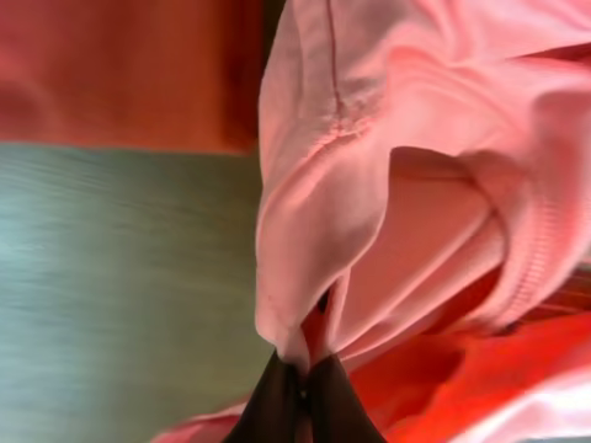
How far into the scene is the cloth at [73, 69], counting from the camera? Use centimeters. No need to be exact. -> Roughly 12cm.
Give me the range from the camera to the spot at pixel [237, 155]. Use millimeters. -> Roughly 164mm.
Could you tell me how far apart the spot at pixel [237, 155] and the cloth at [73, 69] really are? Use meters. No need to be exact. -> Roughly 0.06m.
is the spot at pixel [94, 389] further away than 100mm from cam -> Yep.
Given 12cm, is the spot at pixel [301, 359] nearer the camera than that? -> Yep.
